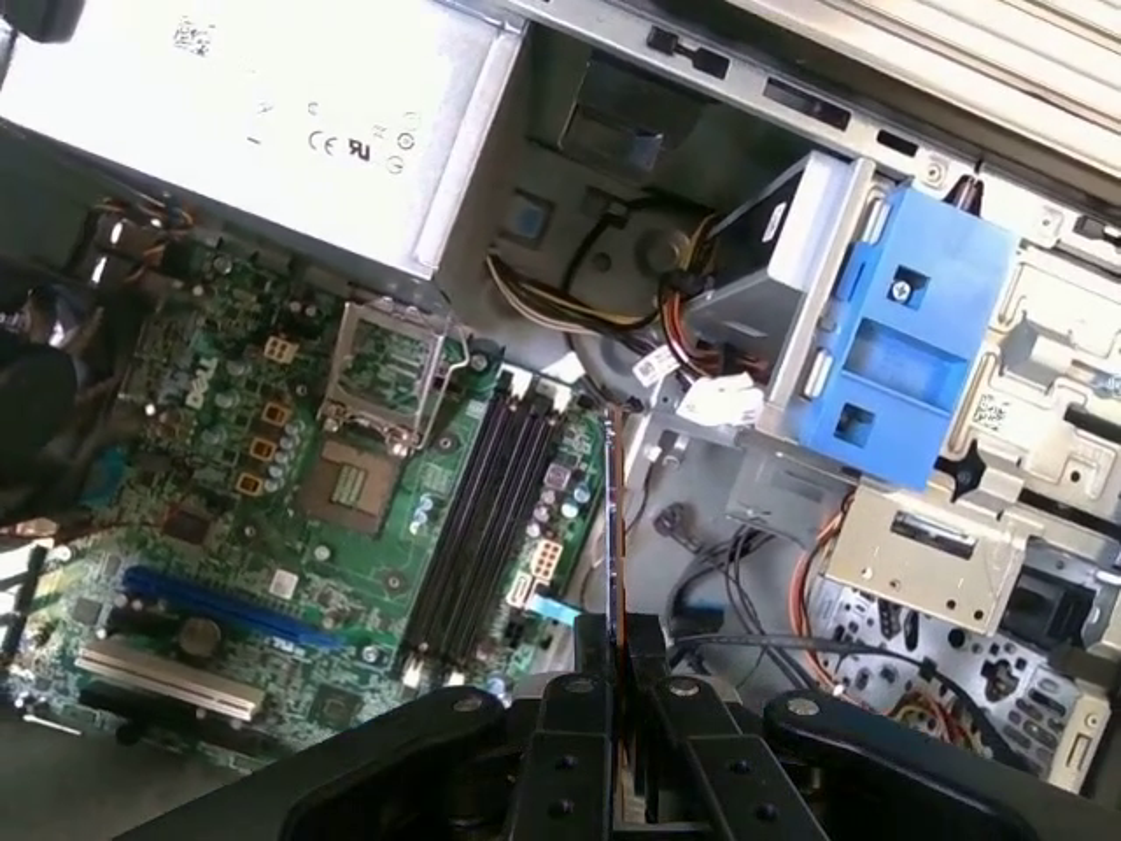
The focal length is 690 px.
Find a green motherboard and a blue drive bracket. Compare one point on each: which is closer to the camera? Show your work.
Green motherboard: pixel (258, 508), depth ≈ 34.3 cm
Blue drive bracket: pixel (916, 293), depth ≈ 20.6 cm
Compare the depths: 20.6 < 34.3
Closer to the camera: blue drive bracket
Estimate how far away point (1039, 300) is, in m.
0.214
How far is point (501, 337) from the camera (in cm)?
35.6
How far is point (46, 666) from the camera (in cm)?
33.9
